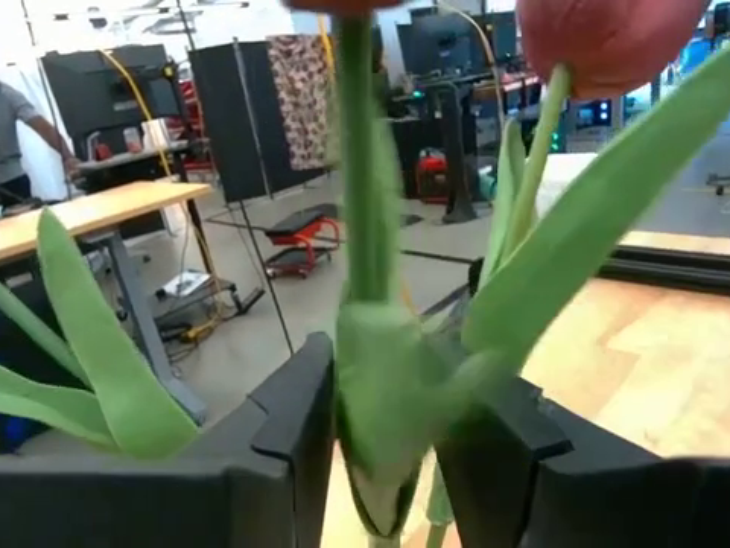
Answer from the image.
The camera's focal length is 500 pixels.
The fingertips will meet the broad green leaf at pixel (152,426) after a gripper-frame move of 2 inches to the left, 1 inch down and 0 inches forward.
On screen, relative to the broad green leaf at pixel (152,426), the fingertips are higher.
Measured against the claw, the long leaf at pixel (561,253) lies right.
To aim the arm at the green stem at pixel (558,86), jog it 2 inches to the right and 2 inches up.
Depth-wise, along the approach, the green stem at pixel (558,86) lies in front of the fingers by 1 inch.
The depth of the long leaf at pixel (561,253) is 3 inches.
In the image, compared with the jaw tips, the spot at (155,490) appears lower.
